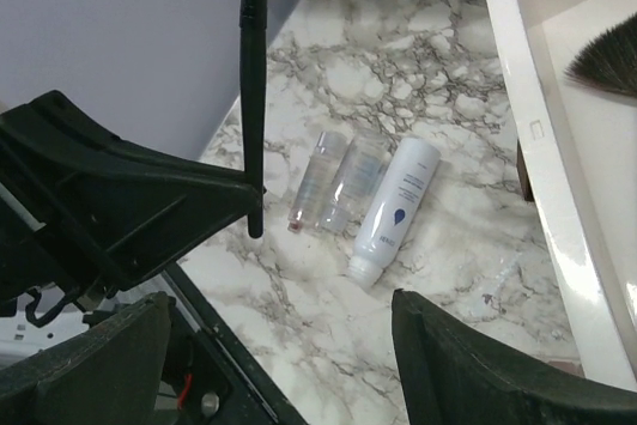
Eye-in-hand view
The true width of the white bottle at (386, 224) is 43 mm.
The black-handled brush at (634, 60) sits 233 mm from the camera.
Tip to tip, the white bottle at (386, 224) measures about 154 mm.
